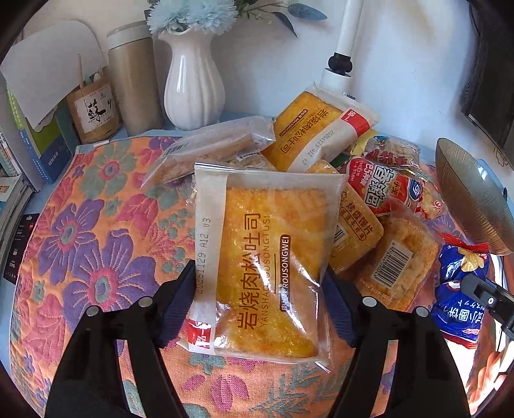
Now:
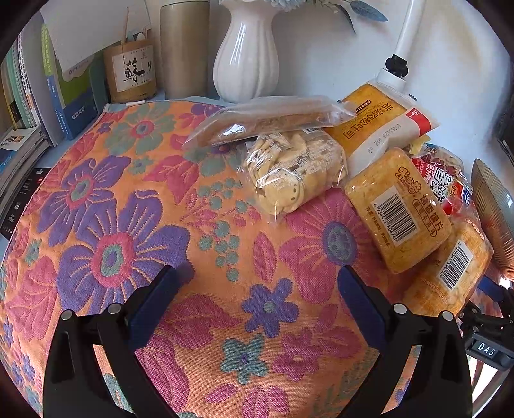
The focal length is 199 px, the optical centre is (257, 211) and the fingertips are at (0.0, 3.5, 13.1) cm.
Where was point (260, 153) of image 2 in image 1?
[200, 187]
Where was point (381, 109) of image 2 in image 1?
[317, 116]
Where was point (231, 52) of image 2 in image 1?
[176, 82]
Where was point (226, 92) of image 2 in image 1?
[179, 120]
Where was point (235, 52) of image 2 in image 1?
[180, 82]
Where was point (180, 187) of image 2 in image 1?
[144, 223]
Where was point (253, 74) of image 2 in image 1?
[198, 100]
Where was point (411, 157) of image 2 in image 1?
[350, 159]
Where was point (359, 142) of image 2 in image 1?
[295, 155]
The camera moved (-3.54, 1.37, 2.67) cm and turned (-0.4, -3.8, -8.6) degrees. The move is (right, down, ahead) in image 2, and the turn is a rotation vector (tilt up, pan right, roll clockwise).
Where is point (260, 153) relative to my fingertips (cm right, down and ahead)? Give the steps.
Same point in image 1: (200, 187)
Lens distortion: small
Corrected for the turn = (200, 187) rotated by (0.4, 3.8, 8.6) degrees = (218, 179)
Disparity in x = 218 − 260 = -42 px
Pixels from centre = 218 − 257 = -39 px
Depth = (focal length × move right − pixels from centre × move ahead) ÷ disparity = (199 × (-3.54) − (-39) × 2.67) ÷ (-42) = (-704.46 − (-104.13)) ÷ (-42) = -600.33 ÷ (-42) = 14.3 cm
Right of the camera = (x − centre x) × depth ÷ focal length = (260 − 257) × 14.3 ÷ 199 = 0.2 cm
Down from the camera = (y − centre y) × depth ÷ focal length = (153 − 211) × 14.3 ÷ 199 = -4.2 cm
Offset = (right, down, depth) − fingertips = (0.2, -4.2, 14.3) − (0.0, 3.5, 13.1) = (0.2, -7.7, 1.2) cm
Would the fingertips close on that exact spot? no
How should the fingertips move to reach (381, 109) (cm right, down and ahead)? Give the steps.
Same point in image 1: (317, 116)
Lens distortion: too large to triangulate
Estimated depth ≈ 14.9 cm
Right of the camera ≈ 12.3 cm
Down from the camera ≈ -10.1 cm
Offset = (right, down, depth) − fingertips = (12.3, -10.1, 14.9) − (0.0, 3.5, 13.1) = (12.3, -13.6, 1.8) cm
Would the fingertips close on that exact spot? no
